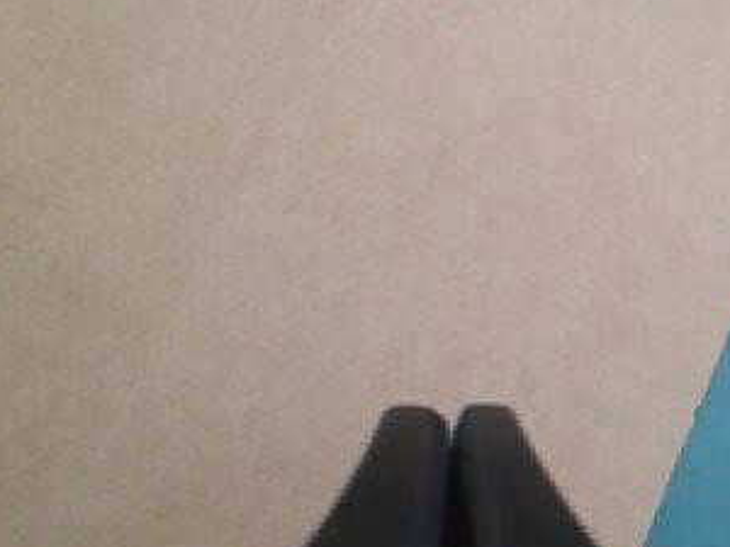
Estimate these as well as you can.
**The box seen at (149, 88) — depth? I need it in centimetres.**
about 24.1 centimetres

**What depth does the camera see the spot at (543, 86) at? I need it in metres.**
about 0.243 metres

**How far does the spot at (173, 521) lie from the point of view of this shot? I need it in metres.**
about 0.229 metres

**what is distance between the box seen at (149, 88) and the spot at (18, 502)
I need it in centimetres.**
about 8.2 centimetres

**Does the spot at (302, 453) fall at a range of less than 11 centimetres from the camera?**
no

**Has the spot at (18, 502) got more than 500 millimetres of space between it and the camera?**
no

